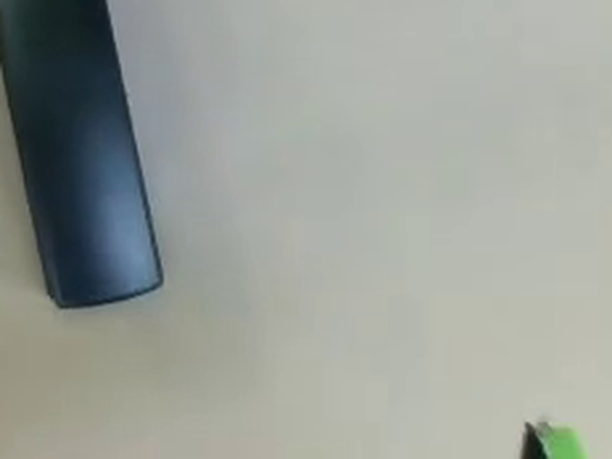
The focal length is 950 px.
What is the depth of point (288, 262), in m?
0.294
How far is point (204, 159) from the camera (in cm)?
28.6
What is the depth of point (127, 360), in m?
0.290
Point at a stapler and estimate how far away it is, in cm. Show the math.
Pixel: (67, 85)
Edge pixels: (8, 99), (119, 76)
Size in the image = √((119 − 8)² + (99 − 76)²) = 113 px
Actual size ≈ 2.8 cm
Distance from the camera = focal length × actual size / size in the image = 950 × 2.8 / 113 = 23.5 cm
